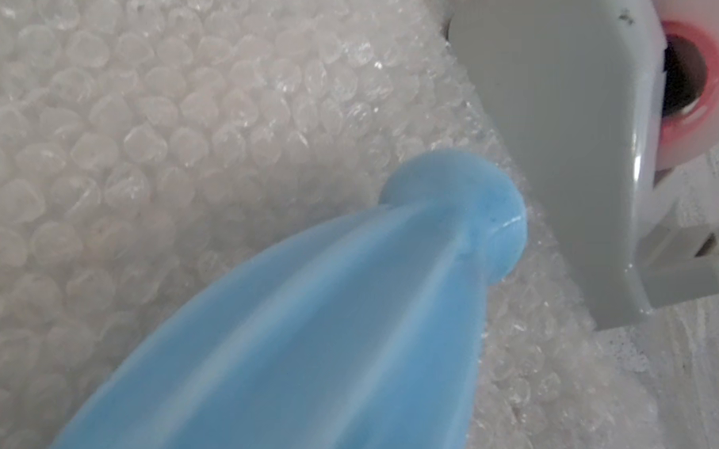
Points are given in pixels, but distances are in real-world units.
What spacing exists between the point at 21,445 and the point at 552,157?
0.175 metres

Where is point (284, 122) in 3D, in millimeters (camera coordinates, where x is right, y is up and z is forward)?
(-21, 25, 143)

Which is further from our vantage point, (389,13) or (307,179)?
(389,13)

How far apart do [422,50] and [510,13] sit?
2.6 centimetres

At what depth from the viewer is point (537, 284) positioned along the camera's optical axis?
0.670ft

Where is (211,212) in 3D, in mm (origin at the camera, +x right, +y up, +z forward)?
(-35, 3, 122)

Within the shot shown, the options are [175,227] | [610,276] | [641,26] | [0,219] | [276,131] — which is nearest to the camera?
[0,219]

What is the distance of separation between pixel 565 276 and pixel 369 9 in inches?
4.47

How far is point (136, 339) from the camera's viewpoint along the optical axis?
102mm

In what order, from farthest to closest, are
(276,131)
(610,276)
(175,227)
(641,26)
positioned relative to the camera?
(610,276)
(641,26)
(276,131)
(175,227)

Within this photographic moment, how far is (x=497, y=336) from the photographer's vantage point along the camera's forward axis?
18.3 cm

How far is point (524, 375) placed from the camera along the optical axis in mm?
189

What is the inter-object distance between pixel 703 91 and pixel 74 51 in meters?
0.174

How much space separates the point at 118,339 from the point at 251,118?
62 millimetres

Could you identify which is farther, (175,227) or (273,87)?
(273,87)

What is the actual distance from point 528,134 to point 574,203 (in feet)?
0.088

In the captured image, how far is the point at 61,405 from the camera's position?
8.9 cm

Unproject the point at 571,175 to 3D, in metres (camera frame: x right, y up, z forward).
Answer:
(0.063, 0.013, 0.197)

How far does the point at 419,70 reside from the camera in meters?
0.186

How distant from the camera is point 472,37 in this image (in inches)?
7.79

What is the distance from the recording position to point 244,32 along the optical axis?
0.141 metres

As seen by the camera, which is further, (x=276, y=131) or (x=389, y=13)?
(x=389, y=13)

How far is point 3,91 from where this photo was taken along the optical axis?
0.096 metres
